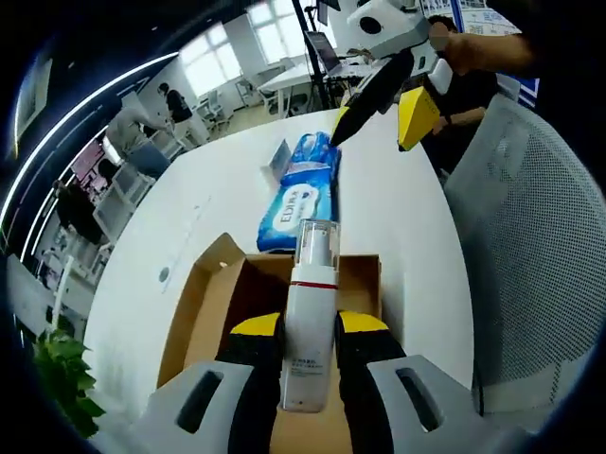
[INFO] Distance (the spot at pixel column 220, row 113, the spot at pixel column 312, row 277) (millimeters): 4989
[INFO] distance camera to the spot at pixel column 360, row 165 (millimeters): 416
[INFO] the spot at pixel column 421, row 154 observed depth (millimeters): 390
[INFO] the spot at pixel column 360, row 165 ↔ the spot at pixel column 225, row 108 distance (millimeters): 4959
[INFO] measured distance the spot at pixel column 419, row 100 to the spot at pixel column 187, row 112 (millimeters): 3588
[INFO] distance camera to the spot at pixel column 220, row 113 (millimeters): 3794
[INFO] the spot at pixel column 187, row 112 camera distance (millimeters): 2440
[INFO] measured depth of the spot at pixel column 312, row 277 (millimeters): 108
